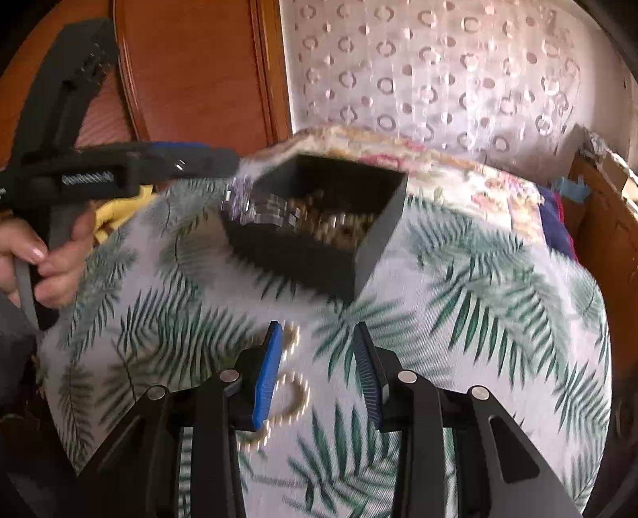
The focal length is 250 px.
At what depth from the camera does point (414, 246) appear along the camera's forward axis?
225 mm

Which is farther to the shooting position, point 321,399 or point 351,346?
point 351,346

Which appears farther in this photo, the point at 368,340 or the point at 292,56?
the point at 292,56

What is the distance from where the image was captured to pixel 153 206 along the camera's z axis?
0.340m

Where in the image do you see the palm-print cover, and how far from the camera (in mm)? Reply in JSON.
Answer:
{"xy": [480, 319], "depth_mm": 162}

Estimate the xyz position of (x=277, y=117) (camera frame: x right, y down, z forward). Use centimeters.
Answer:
(-23.4, -80.3, 122.7)

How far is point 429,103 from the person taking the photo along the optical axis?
4.747 feet

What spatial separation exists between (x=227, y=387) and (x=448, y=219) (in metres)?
0.268

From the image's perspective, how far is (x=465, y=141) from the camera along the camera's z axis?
1491 mm

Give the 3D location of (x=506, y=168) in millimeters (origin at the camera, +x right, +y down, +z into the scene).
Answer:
(1446, -718, 1412)

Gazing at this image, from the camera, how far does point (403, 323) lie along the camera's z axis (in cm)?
17.0

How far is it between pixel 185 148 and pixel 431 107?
1958 millimetres

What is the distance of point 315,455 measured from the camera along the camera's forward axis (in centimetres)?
11.1

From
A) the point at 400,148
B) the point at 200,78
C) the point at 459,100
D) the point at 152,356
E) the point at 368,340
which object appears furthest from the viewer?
the point at 459,100

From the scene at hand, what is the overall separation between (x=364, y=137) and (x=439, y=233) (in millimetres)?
1166

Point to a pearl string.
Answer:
(305, 398)

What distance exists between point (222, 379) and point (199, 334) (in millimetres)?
126

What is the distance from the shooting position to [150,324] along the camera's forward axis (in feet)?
0.600

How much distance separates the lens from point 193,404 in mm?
60
